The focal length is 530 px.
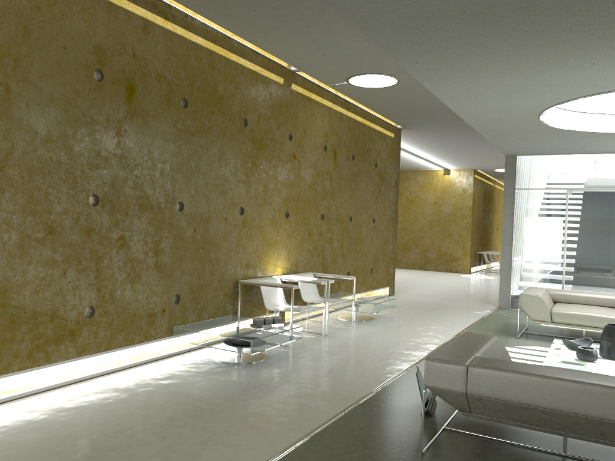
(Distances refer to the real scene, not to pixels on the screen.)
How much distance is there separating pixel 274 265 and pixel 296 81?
7.93 feet

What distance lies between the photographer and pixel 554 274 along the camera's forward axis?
29.6ft

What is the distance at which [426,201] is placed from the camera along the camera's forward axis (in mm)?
17374

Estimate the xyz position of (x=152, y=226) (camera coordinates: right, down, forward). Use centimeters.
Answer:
(-141, -4, 484)

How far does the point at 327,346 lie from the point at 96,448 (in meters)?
3.16

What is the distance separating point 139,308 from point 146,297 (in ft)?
0.41

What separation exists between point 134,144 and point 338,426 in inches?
113

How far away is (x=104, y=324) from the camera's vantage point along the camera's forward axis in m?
4.42

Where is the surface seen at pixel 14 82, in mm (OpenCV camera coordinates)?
(-2014, -1016, 3657)

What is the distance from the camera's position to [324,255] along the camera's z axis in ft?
25.8

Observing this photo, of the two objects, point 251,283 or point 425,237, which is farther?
point 425,237

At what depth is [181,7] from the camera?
5.05 metres

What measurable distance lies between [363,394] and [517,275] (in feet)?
19.8

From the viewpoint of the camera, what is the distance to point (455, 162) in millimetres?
15255

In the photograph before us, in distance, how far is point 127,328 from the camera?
463 cm

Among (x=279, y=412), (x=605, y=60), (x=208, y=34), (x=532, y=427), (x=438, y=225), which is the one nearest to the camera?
(x=532, y=427)

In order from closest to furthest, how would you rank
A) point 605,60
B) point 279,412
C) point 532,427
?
point 532,427 < point 279,412 < point 605,60

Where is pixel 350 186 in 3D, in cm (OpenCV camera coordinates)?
(69, -70, 858)

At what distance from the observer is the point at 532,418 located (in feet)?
9.58

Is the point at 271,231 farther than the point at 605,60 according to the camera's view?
Yes

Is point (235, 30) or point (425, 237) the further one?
point (425, 237)

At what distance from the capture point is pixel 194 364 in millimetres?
4882

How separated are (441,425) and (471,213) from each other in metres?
13.9
